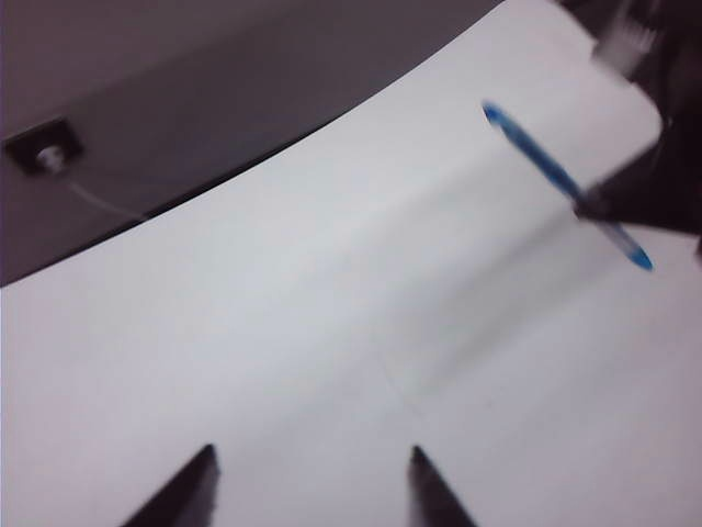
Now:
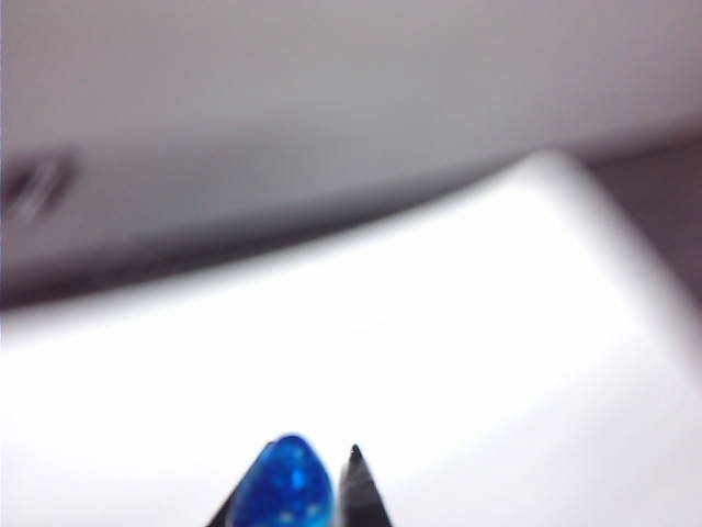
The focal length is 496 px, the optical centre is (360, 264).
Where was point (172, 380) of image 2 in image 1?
[151, 282]
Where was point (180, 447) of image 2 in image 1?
[168, 339]
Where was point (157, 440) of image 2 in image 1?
[146, 337]
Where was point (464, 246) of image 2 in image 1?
[445, 91]
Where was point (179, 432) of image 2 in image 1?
[165, 326]
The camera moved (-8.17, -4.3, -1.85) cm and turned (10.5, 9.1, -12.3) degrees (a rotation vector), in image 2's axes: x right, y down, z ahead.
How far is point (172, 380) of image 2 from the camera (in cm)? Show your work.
Match in image 1: (151, 282)
Lens distortion: small
With the camera's turn undone = (151, 282) rotated by (-10.5, -9.1, 12.3) degrees = (38, 320)
Parallax in x = 38 - 172 = -134 px
Pixels from centre = 38 - 360 = -322 px
Depth = (focal length * move right - pixels from centre * move ahead) / parallax = (496 * (-8.17) - (-322) * (-1.85)) / (-134) = (-4052.32 - 595.7) / (-134) = -4648.02 / (-134) = 34.7 cm
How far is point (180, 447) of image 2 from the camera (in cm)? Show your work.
Match in image 1: (168, 339)
Lens distortion: small
With the camera's turn undone = (168, 339) rotated by (-10.5, -9.1, 12.3) degrees = (37, 388)
Parallax in x = 37 - 180 = -143 px
Pixels from centre = 37 - 360 = -323 px
Depth = (focal length * move right - pixels from centre * move ahead) / parallax = (496 * (-8.17) - (-323) * (-1.85)) / (-143) = (-4052.32 - 597.55) / (-143) = -4649.87 / (-143) = 32.5 cm
